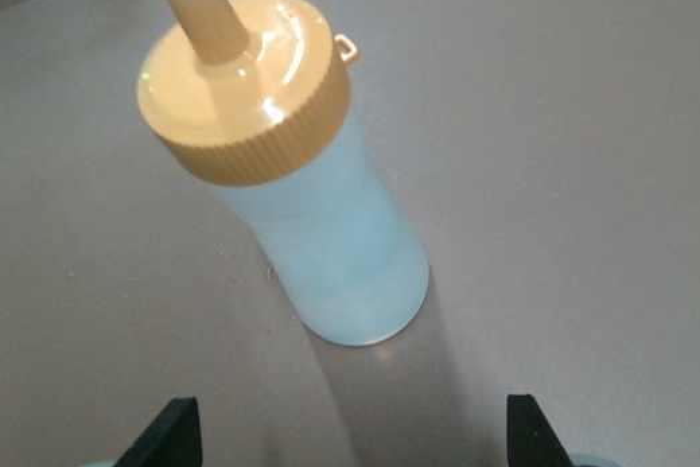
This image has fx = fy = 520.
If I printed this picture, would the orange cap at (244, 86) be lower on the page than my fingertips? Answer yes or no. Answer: No.
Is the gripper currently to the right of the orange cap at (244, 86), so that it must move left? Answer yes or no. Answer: Yes.
